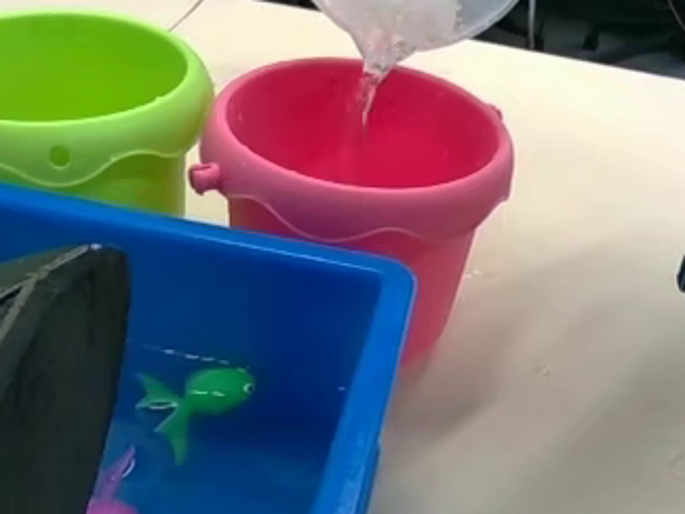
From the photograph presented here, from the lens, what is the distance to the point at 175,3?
0.70m

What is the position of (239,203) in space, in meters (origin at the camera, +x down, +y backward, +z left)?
(-0.019, -0.302, 0.038)

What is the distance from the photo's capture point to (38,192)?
289 millimetres

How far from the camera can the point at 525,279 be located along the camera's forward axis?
0.42m

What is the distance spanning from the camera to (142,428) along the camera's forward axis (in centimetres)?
29.1

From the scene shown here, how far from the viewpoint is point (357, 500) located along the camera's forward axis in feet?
0.64

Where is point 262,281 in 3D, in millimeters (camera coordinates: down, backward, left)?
(8, -276, 27)

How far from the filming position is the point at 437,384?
0.35 meters

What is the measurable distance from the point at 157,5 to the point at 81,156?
423 mm

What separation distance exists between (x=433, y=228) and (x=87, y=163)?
129mm

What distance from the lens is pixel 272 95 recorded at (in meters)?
0.35

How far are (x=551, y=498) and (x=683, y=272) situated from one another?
0.22m

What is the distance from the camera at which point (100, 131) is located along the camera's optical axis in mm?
308

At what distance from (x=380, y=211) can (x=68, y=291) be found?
0.22 m

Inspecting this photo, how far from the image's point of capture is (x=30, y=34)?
0.38 meters

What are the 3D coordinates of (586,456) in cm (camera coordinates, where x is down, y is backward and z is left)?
(7.9, -32.4, -9.7)

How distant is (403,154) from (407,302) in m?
0.14
